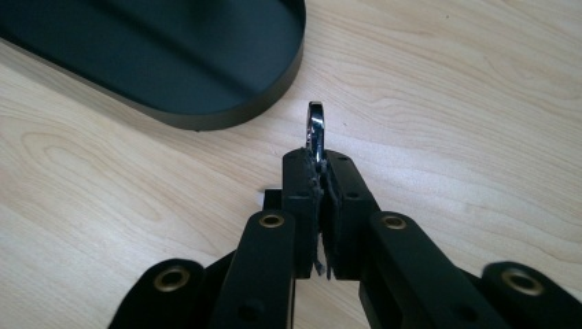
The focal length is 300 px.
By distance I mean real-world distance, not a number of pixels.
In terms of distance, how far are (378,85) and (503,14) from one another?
5.20 inches

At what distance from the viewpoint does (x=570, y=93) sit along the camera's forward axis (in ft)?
0.77

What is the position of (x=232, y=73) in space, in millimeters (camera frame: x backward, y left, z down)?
(-231, 44, -71)

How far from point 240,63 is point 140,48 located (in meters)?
0.08

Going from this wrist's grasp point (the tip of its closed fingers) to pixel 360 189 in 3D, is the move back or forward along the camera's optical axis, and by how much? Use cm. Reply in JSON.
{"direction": "back", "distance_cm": 2.8}

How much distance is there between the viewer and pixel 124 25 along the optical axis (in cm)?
24.2

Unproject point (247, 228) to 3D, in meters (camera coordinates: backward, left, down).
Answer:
(-0.071, 0.010, 0.015)

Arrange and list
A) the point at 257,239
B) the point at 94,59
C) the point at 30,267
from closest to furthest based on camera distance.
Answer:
the point at 257,239, the point at 30,267, the point at 94,59

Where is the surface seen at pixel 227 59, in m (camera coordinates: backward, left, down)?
(-0.234, 0.049, -0.083)

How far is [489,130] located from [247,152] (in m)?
0.18

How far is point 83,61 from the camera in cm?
23.4

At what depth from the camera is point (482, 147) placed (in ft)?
0.72

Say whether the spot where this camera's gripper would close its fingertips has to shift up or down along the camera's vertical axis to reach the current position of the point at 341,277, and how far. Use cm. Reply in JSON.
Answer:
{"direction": "down", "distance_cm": 2.3}

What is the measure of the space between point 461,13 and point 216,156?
238 mm

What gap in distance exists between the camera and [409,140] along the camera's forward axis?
22.1cm

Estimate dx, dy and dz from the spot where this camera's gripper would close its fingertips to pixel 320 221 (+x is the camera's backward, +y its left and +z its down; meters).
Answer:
(0.016, -0.001, 0.010)

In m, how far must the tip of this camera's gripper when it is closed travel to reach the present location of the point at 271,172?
0.10

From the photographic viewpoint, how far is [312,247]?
0.271 ft

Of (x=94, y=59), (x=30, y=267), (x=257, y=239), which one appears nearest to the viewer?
(x=257, y=239)

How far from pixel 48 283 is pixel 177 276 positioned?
0.652 ft

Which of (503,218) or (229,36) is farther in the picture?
(229,36)

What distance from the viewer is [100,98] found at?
22.9cm

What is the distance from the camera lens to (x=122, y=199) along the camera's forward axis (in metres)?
0.21

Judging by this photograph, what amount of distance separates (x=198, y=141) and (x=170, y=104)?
3.7 cm

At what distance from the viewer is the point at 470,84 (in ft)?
0.77

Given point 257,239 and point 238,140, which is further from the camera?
point 238,140

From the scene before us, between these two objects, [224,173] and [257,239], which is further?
[224,173]
